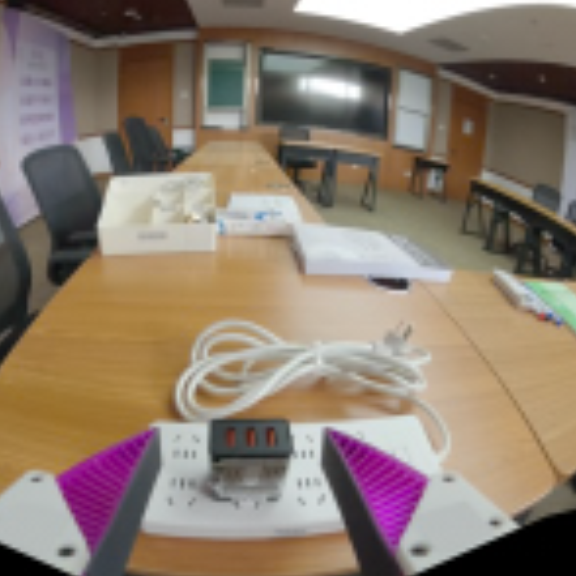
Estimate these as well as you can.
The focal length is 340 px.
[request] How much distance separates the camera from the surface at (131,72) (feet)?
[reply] Looks like 14.0 feet.
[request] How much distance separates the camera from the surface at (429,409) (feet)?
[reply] Looks like 1.0 feet.
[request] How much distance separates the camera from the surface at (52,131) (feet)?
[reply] Looks like 9.8 feet.
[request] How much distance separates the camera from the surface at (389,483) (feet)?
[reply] Looks like 0.3 feet.
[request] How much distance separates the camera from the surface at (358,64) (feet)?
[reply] Looks like 15.4 feet.
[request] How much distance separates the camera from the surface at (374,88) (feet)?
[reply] Looks like 16.1 feet.
